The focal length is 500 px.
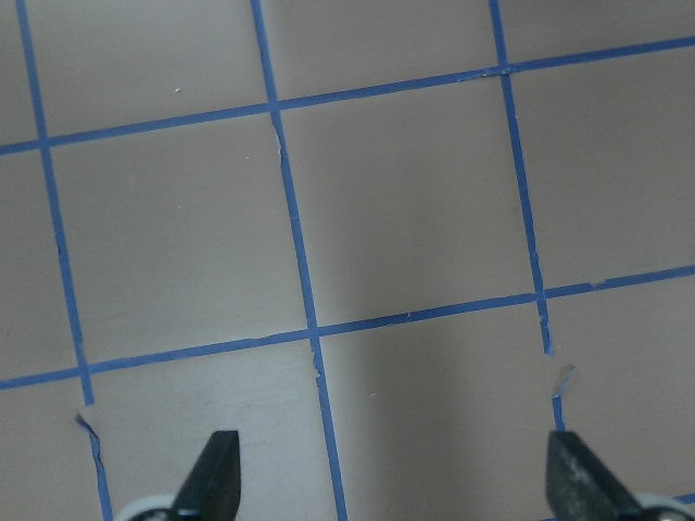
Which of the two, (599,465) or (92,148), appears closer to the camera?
(599,465)

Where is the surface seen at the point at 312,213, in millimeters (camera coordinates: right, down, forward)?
(-42, -49, 529)

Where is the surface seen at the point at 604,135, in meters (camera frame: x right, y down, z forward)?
(0.268, -0.133, 0.534)

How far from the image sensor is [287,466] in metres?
0.532

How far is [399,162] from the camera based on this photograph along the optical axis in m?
0.530

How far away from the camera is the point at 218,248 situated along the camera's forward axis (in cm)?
52.9

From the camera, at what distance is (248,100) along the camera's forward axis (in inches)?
20.64

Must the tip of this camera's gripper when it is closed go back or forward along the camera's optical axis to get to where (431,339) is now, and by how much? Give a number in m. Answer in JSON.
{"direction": "forward", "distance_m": 0.372}

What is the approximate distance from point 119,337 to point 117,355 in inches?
0.77

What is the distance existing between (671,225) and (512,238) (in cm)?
17.2

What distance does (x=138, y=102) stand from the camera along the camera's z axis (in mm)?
527

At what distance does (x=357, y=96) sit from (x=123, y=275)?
311 millimetres

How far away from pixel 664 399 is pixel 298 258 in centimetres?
41.9

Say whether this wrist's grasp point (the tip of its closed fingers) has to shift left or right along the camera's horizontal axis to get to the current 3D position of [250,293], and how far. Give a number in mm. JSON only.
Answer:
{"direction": "left", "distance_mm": 119}

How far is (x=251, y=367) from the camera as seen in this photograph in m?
0.529

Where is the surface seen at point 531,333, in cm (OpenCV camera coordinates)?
(19.0, 7.9, 53.2)

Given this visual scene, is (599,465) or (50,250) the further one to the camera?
(50,250)

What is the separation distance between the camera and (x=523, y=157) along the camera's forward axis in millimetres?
530

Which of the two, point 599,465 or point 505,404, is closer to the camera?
point 599,465

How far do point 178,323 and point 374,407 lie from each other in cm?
22.5

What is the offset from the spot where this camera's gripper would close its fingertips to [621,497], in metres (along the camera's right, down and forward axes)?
(0.048, -0.006, -0.050)

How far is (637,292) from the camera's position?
0.533m

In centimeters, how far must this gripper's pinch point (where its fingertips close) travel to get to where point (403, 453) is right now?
40.3

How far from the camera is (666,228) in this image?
534 mm

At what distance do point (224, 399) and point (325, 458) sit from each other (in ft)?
0.403
